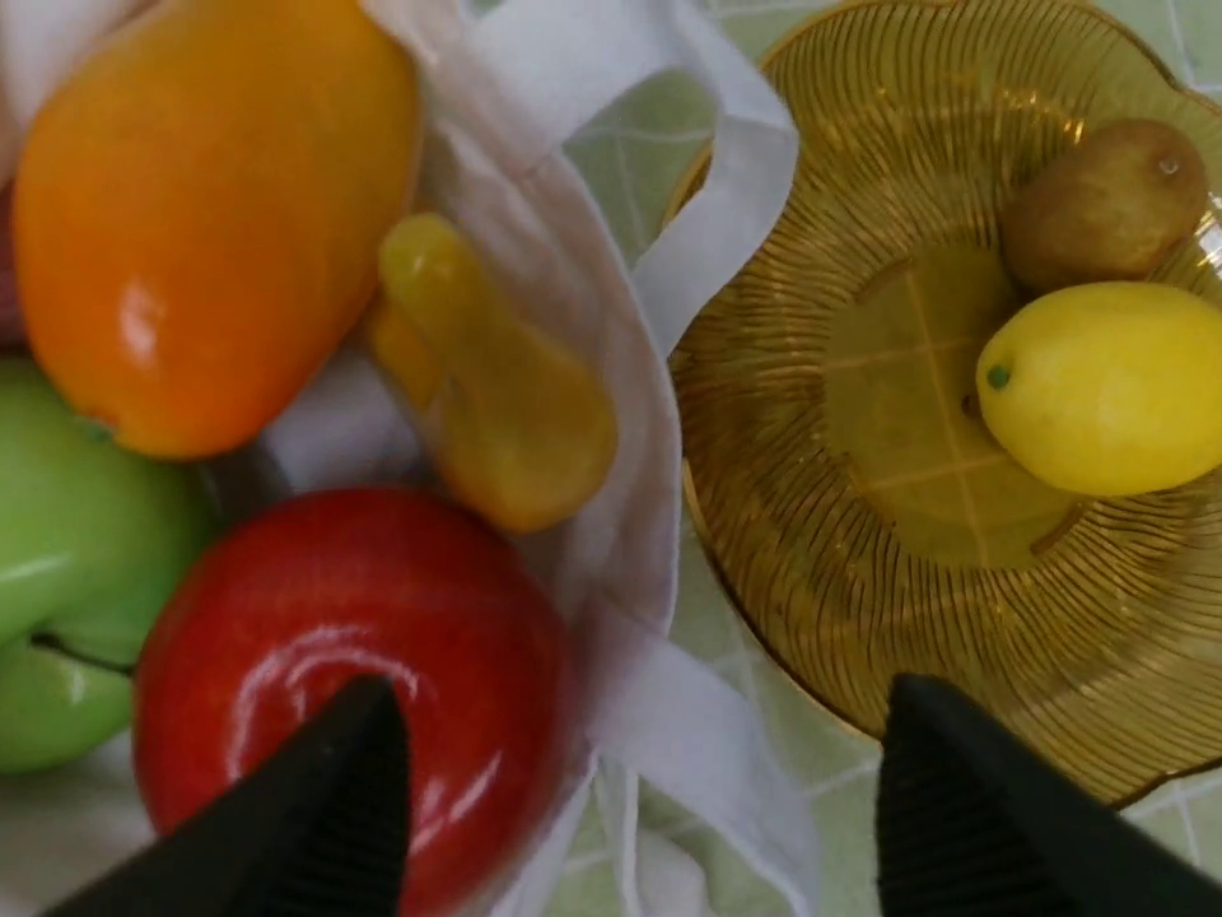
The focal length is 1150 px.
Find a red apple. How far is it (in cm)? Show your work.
Pixel: (363, 583)
Endpoints: (161, 617), (567, 758)
Size in the image = √((567 − 161)² + (758 − 617)²) = 430 px
True size ≈ 7.3 cm
Depth = focal length × true size ÷ size in the image = 1150 × 7.3 ÷ 430 = 19.5 cm
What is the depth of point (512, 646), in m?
0.19
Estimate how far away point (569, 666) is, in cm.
21.0
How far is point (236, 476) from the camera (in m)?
0.23
